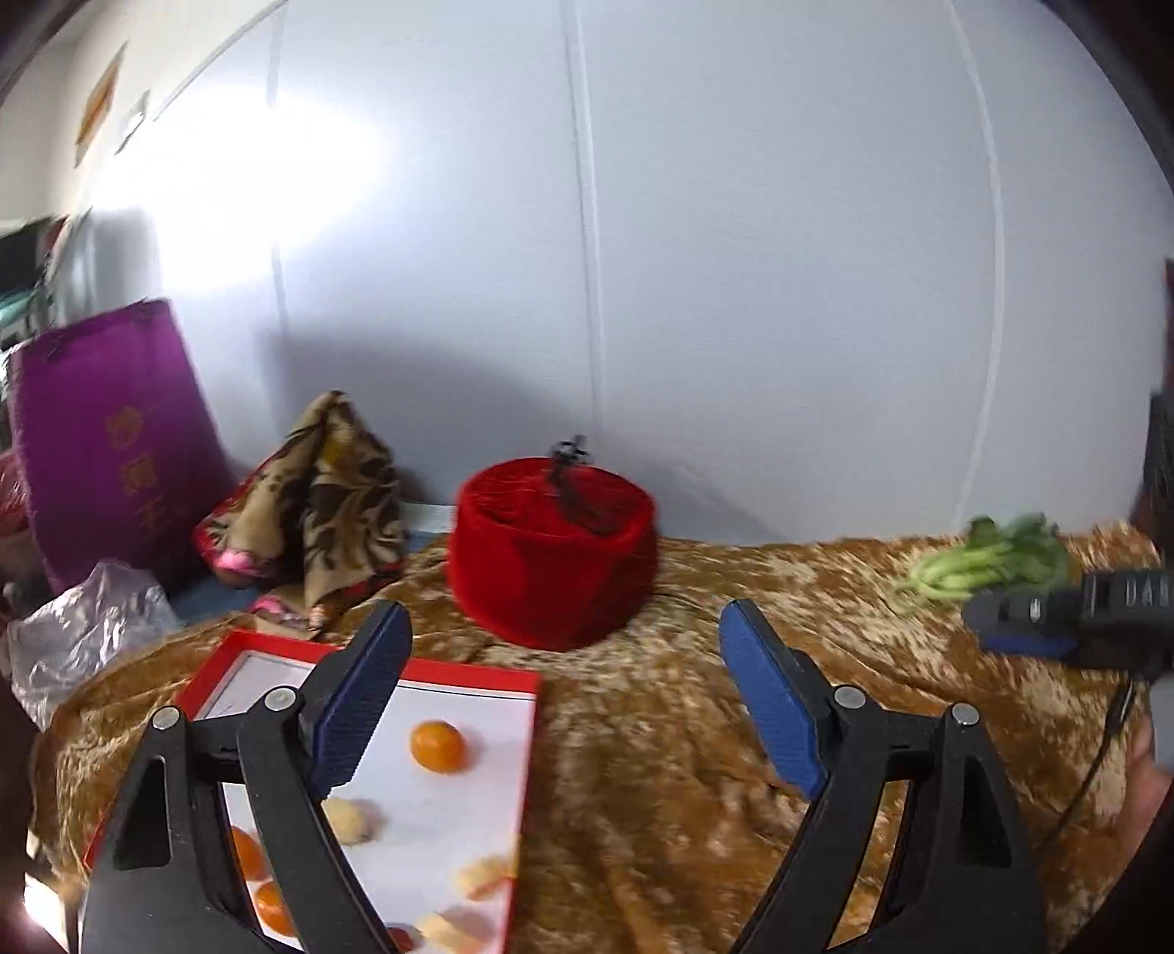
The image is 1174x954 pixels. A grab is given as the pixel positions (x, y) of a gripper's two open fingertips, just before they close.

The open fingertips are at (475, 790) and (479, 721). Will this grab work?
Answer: No

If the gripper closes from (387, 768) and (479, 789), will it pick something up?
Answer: No

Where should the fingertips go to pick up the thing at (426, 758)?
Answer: [[401, 771], [479, 733]]

